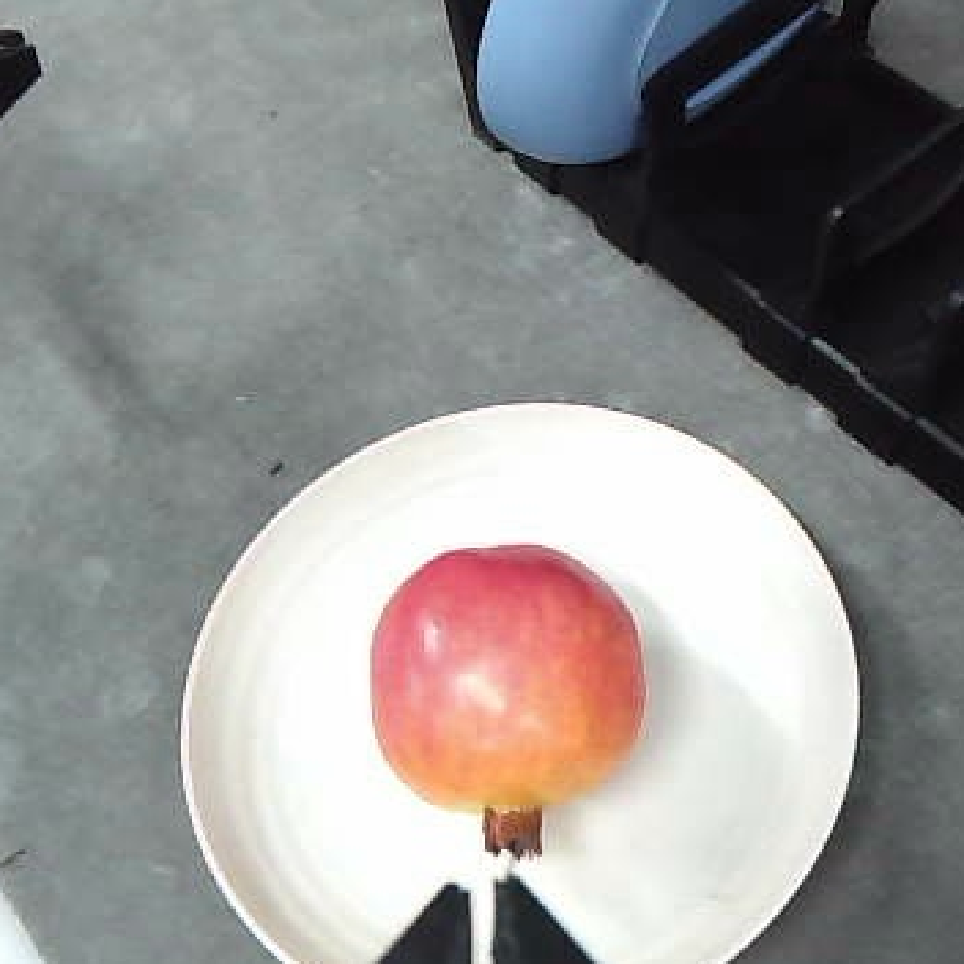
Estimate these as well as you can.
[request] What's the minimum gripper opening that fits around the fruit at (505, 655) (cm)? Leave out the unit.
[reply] 7.6
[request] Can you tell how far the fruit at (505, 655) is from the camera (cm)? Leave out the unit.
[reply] 31.5
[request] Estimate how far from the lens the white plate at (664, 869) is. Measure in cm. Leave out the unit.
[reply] 35.8
